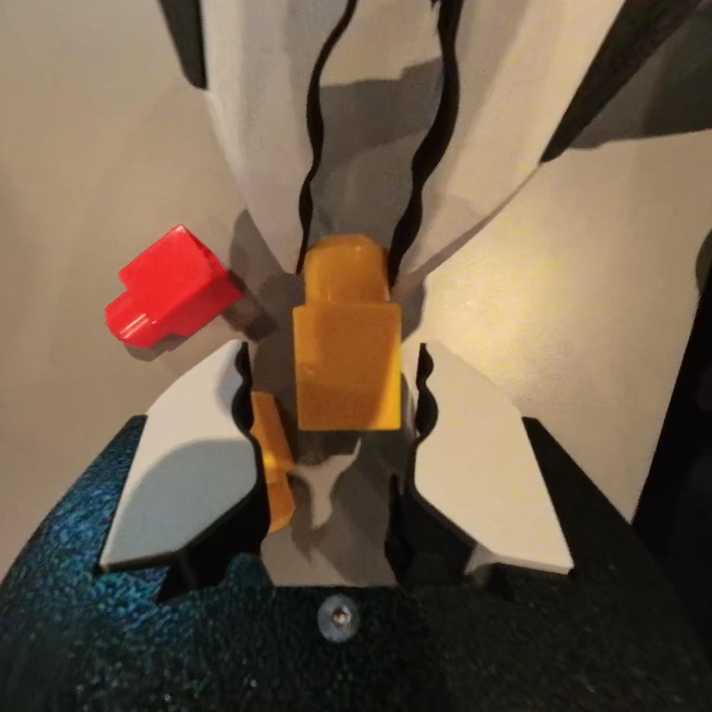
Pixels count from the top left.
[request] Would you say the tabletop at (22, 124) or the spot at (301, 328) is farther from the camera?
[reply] The tabletop at (22, 124)
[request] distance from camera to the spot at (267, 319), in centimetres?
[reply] 18.5 centimetres
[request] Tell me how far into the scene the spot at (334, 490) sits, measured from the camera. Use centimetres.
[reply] 17.2 centimetres
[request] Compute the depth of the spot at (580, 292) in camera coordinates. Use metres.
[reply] 0.179 metres
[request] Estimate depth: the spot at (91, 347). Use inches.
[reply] 7.4 inches
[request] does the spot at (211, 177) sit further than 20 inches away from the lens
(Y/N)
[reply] N
